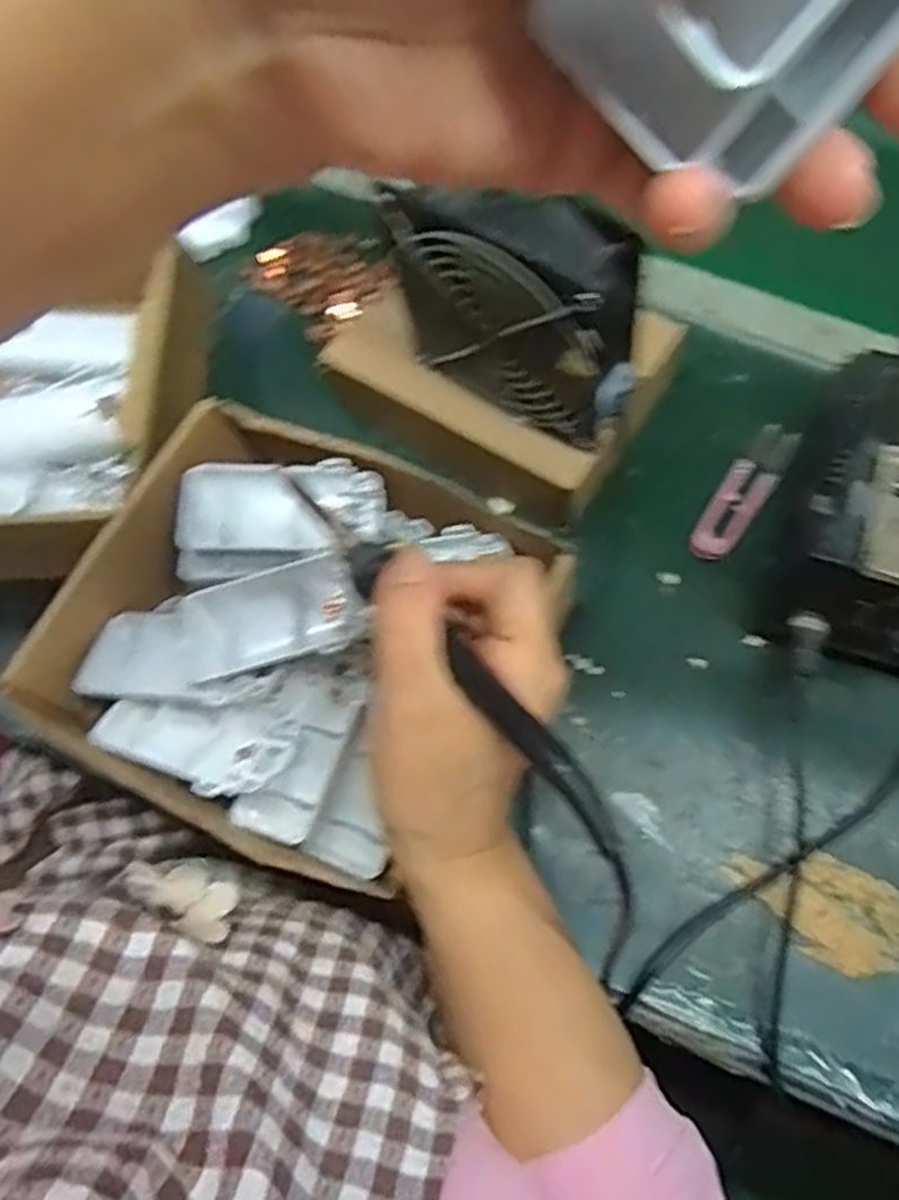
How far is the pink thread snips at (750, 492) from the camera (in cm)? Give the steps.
Edge pixels: (783, 427), (700, 560)
Actual size ≈ 9.3 cm
Size in pixels = √((783 − 700)² + (560 − 427)²) = 157 px
Focal length ≈ 810 px
Distance from the camera = focal length × actual size ÷ size in pixels = 810 × 9.3 ÷ 157 = 48.0 cm
